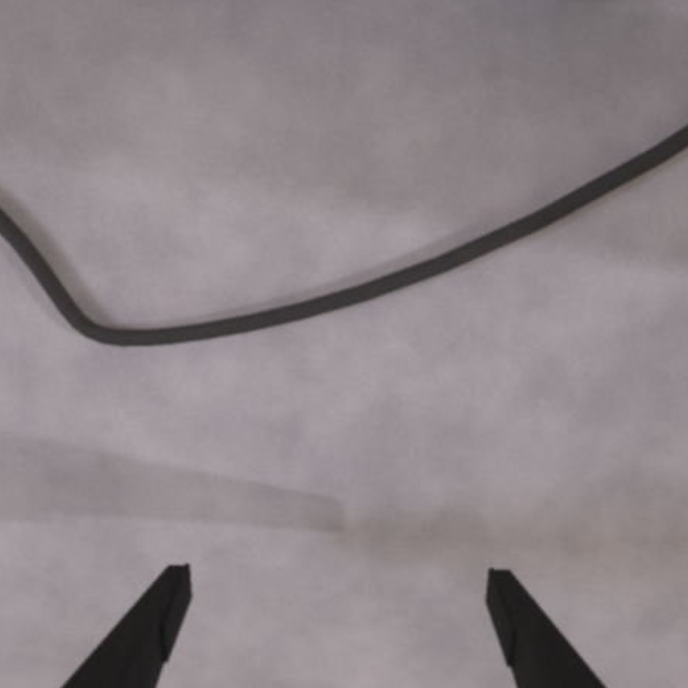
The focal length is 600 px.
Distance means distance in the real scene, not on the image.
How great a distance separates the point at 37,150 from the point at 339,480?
0.137 m

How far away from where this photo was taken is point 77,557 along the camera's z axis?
212 mm

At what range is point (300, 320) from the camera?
0.186 meters

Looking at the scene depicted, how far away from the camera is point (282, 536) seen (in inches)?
8.16

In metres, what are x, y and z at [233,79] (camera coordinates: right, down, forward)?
(-0.031, -0.073, 0.168)

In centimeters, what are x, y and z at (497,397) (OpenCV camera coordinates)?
(5.0, 1.8, 19.1)

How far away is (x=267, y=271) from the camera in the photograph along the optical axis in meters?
0.182

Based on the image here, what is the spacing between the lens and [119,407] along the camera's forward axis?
0.641 ft

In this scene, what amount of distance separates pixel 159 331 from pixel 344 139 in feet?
0.260

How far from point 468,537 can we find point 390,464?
0.131 feet

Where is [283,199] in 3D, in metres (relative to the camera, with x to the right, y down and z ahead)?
(-0.018, -0.042, 0.176)

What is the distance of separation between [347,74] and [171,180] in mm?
58

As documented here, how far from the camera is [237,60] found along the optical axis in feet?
0.548

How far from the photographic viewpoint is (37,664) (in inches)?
8.87

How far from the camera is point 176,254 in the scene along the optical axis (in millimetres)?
182

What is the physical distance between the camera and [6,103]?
0.171 meters
